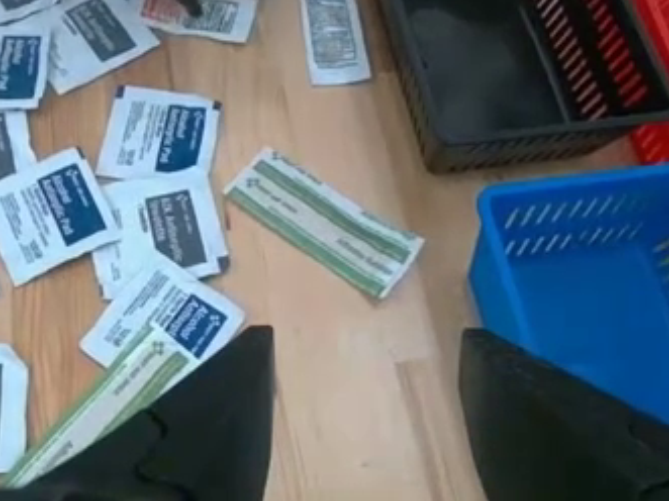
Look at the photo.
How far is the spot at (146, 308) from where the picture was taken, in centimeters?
27.1 cm
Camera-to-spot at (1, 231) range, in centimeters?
27.5 cm
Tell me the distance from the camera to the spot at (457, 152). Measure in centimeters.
28.8 cm
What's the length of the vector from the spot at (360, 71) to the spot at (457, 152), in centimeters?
8.1 cm
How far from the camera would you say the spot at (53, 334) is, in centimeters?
26.3 cm
